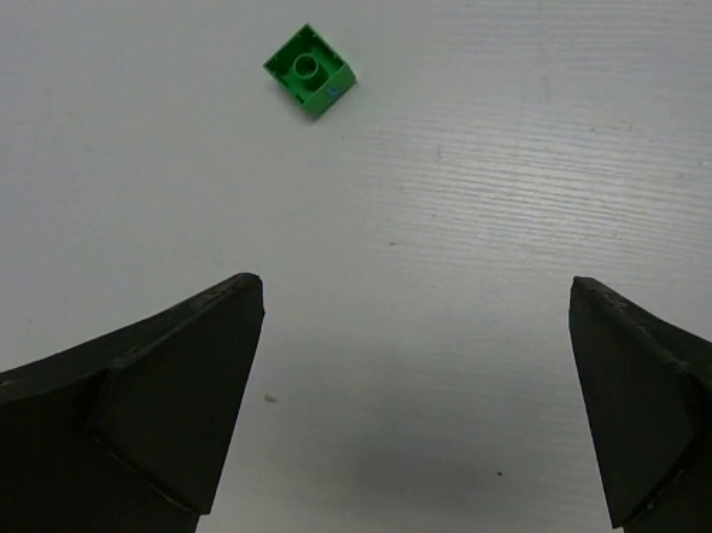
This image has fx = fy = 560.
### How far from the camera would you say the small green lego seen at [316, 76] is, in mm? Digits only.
280

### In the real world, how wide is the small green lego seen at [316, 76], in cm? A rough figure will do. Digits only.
4

